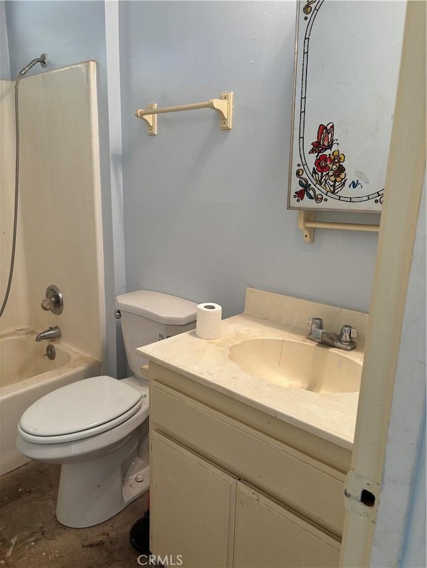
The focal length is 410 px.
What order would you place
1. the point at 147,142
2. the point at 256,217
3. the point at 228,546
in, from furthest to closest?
the point at 147,142 > the point at 256,217 > the point at 228,546

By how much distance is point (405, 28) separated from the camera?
36 cm

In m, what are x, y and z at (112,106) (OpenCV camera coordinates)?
(-0.45, -0.79, 1.82)

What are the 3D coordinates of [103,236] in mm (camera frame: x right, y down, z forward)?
(-531, -229, 1982)

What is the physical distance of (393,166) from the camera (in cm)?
38

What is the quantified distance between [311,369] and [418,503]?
91 centimetres

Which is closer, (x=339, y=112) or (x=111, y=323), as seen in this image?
(x=339, y=112)

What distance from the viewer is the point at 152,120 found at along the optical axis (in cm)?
173

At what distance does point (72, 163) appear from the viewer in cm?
198

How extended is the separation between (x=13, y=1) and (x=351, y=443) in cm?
258

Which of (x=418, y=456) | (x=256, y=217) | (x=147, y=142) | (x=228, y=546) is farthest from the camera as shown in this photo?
(x=147, y=142)

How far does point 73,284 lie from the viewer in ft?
6.98

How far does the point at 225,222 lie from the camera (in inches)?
62.3

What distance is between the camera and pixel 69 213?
2.06m

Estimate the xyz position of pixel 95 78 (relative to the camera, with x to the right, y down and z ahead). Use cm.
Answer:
(-52, -90, 180)

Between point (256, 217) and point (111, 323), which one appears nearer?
point (256, 217)

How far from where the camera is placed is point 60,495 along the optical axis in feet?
5.24

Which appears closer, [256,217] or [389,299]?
[389,299]

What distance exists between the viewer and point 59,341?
2.28 metres

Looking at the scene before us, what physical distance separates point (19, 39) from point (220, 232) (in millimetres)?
1600

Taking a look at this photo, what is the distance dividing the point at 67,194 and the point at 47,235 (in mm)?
313

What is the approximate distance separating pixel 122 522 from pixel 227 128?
1.56 metres

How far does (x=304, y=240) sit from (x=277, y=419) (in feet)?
2.14
